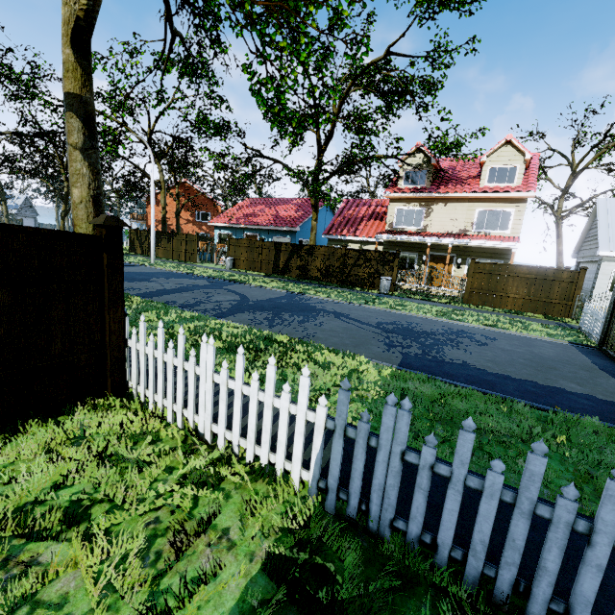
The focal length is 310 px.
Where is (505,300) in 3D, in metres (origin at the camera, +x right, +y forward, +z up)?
(9.93, 15.38, 0.36)

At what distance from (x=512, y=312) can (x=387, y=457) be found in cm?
1566

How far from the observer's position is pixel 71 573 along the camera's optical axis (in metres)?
1.94

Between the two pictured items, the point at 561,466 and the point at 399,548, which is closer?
the point at 399,548

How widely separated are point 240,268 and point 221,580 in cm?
2312

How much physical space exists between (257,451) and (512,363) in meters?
7.28

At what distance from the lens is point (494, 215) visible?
18.5 m

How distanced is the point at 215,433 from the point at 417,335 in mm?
7441

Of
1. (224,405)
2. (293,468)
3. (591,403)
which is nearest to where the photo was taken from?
(293,468)

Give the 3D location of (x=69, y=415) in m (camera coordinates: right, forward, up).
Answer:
(-2.73, 3.53, -1.24)

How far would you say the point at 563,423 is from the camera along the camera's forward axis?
4.50 m

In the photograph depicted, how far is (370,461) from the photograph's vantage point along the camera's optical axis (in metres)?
3.37

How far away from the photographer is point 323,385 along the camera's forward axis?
509 cm

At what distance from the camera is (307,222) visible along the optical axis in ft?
91.4

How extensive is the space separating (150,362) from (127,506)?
1686mm

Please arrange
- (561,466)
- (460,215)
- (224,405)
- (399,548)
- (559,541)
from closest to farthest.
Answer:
1. (559,541)
2. (399,548)
3. (224,405)
4. (561,466)
5. (460,215)

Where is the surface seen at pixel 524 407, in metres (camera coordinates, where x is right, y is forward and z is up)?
(3.77, 5.34, -1.75)

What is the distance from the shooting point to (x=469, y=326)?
39.1 ft

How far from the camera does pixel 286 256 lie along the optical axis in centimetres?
2177

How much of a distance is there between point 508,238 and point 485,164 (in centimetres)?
484

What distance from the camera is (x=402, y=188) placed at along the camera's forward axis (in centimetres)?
2097

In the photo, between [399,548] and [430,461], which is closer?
[430,461]

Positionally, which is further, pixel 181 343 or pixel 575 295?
pixel 575 295
